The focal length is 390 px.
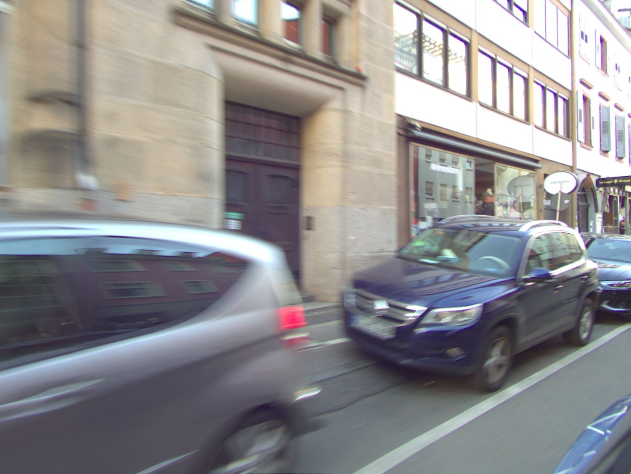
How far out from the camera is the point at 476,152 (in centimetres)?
1139

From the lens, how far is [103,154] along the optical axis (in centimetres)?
448

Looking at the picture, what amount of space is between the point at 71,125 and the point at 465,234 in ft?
16.3

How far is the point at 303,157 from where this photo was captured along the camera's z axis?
7.59 meters

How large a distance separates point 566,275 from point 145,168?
5.29 m

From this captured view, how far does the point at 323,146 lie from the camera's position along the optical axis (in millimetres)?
7247

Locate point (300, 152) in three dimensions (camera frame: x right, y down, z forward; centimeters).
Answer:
(-29, -157, 760)

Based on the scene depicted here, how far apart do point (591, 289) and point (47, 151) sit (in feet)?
24.0

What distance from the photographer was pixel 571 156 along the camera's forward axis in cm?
1624

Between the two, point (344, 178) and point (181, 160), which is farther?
point (344, 178)

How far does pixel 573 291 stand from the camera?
204 inches

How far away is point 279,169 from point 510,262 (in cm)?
420

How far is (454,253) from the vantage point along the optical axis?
195 inches

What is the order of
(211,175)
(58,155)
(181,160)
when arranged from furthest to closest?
(211,175), (181,160), (58,155)

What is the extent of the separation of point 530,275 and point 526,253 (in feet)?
0.90

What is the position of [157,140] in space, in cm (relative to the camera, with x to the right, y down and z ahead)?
(-205, -121, 493)

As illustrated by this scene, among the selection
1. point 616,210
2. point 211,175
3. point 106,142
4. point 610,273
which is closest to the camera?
point 106,142

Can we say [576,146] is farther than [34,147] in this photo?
Yes

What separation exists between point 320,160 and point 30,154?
4.54 metres

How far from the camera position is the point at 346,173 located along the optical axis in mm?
7299

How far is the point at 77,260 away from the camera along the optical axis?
5.20 feet

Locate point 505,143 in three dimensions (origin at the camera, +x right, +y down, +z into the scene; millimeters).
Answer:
(5811, -2746, 12474)

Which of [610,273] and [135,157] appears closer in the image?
[135,157]
